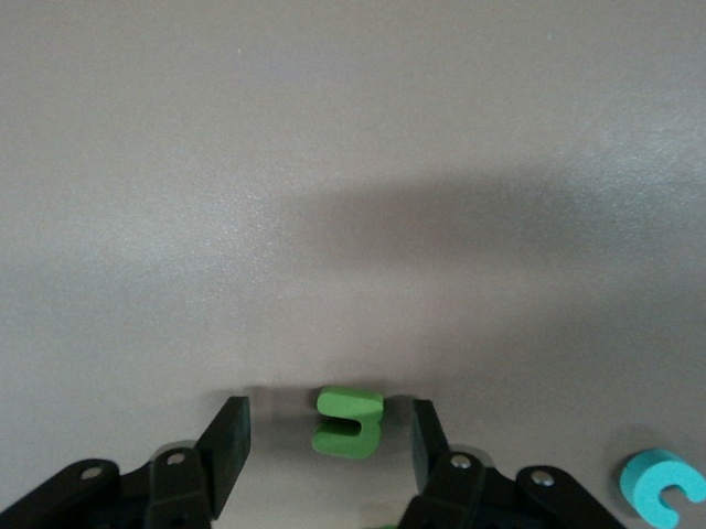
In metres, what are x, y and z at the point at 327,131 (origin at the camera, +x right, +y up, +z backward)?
(-0.010, 0.047, -0.147)

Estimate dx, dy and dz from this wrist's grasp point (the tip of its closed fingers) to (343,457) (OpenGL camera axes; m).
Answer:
(0.006, -0.008, 0.006)

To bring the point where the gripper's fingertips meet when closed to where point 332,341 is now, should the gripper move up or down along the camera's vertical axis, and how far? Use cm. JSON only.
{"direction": "up", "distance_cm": 3.6}

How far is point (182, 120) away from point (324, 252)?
68 millimetres

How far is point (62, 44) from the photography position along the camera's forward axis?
0.488 ft

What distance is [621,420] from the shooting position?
15.1 centimetres

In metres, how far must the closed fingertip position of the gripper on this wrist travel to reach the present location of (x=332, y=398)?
0.022

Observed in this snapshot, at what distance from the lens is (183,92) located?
0.486 ft

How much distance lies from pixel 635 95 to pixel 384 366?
4.92 inches

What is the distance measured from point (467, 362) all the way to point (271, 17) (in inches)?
5.41

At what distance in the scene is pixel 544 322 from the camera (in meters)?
0.149

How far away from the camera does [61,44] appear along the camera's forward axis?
14.9 cm

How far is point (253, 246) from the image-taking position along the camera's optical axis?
15.2cm

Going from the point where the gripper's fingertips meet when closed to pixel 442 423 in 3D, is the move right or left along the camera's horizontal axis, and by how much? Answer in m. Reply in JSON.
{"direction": "right", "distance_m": 0.042}

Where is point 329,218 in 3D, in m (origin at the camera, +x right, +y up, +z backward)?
(-0.010, 0.018, -0.150)

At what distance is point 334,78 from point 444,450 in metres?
0.123

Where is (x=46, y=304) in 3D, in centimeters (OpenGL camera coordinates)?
(-11.6, -1.3, -15.8)

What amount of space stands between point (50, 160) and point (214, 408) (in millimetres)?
108

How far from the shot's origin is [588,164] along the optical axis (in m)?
0.143

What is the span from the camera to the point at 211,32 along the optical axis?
14.6 cm

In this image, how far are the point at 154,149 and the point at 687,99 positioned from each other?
18.1cm

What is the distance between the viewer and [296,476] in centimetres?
16.0
